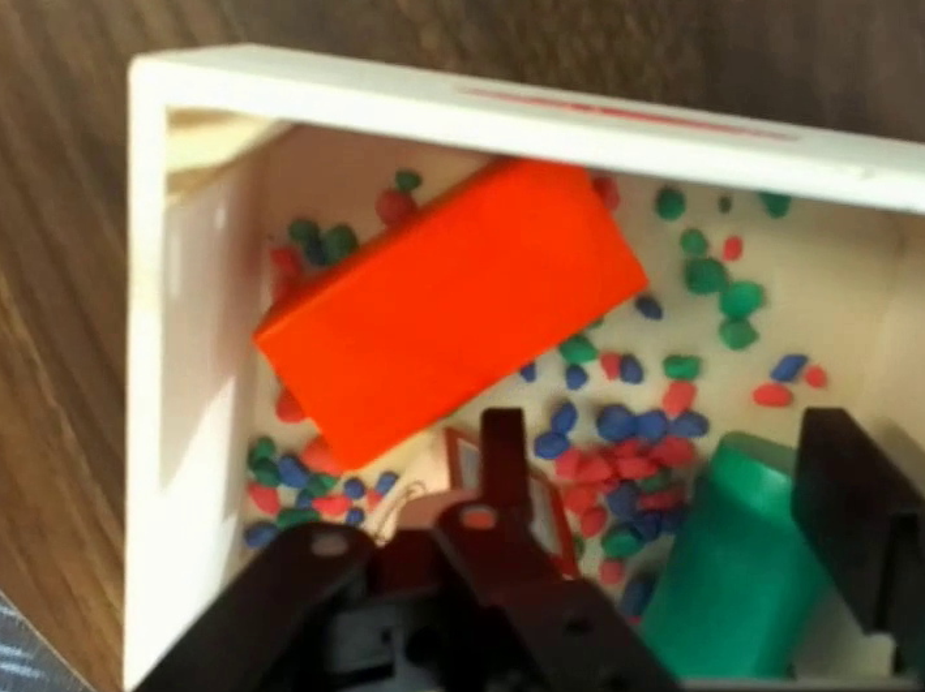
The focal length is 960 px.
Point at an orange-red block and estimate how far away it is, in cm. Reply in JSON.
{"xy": [452, 306], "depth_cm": 15.4}
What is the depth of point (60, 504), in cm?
20.9
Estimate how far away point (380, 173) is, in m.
0.179
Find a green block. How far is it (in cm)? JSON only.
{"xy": [732, 559], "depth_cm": 18.0}
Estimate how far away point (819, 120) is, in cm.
17.8
